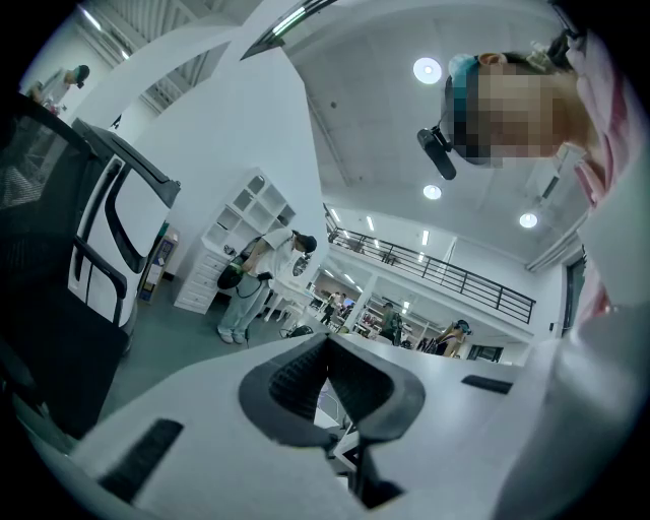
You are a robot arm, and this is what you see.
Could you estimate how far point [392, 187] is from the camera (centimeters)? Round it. approximately 563 centimeters
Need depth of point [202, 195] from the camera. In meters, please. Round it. approximately 1.48 meters
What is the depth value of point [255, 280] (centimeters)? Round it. approximately 140 centimeters
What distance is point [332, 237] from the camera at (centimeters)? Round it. approximately 630 centimeters
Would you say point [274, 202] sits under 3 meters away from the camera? yes
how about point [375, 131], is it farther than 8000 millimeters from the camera no
